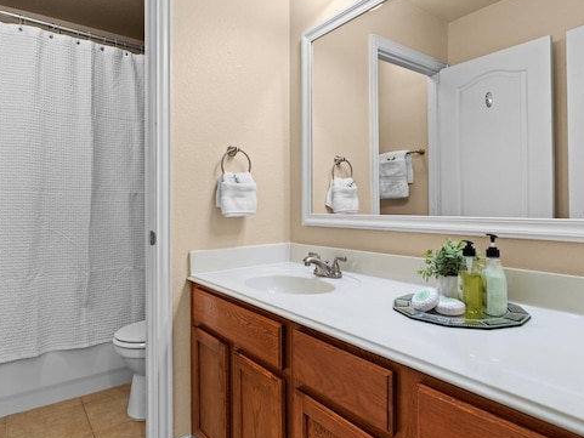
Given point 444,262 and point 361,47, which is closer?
point 444,262

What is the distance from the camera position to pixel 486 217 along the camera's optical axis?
120 centimetres

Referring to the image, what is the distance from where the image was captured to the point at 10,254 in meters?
2.08

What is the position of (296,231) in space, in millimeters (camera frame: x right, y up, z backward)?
(24, -58, -1950)

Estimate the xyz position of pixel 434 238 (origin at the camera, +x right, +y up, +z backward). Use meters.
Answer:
(0.49, -0.07, -1.35)

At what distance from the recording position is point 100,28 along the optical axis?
2.84 metres

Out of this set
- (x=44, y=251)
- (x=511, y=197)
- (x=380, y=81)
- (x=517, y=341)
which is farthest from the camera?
(x=44, y=251)

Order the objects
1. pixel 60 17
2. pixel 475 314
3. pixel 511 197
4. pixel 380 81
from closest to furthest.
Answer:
1. pixel 475 314
2. pixel 511 197
3. pixel 380 81
4. pixel 60 17

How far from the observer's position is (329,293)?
132cm

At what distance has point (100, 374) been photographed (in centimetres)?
236

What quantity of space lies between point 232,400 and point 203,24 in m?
1.53

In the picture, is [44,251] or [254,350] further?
[44,251]

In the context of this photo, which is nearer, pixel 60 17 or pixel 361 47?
pixel 361 47

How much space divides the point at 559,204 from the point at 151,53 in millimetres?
1536

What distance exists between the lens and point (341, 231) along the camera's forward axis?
1.72 m

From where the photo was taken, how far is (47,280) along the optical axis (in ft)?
7.22

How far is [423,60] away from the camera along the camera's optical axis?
1377mm

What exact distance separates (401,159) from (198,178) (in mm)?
846

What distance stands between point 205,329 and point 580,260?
1.26m

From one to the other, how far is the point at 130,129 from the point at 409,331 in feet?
7.17

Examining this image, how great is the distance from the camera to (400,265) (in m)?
1.43

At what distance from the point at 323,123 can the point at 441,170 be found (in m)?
0.64

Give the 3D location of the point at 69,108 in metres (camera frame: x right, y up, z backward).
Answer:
(-1.28, 0.64, -2.23)
